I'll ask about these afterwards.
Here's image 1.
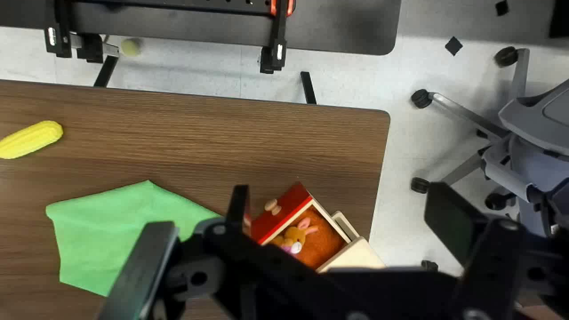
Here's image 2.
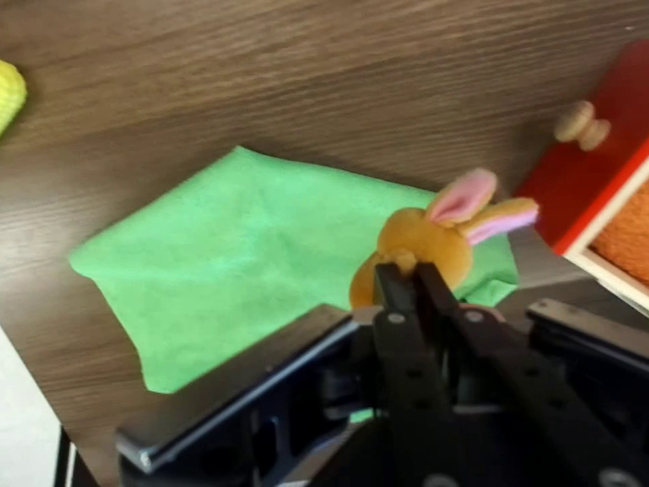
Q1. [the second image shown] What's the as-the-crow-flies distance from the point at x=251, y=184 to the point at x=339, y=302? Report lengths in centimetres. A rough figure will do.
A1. 11 centimetres

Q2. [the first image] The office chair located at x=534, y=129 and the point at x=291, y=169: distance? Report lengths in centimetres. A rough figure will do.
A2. 68 centimetres

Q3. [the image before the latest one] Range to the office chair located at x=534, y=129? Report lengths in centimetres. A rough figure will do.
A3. 82 centimetres

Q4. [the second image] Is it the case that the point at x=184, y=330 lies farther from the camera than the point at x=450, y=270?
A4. yes

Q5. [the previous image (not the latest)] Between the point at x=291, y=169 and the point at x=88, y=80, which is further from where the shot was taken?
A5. the point at x=88, y=80

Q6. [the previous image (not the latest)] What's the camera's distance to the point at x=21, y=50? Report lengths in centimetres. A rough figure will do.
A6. 104 centimetres

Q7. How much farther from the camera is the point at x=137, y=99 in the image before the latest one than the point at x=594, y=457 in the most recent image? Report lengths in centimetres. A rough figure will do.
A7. 41 centimetres

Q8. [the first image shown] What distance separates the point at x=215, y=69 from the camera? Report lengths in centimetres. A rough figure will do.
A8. 112 centimetres

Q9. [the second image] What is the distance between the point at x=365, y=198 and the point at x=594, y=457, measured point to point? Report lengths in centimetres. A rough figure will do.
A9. 27 centimetres

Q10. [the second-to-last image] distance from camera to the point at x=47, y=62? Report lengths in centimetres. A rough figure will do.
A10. 106 centimetres

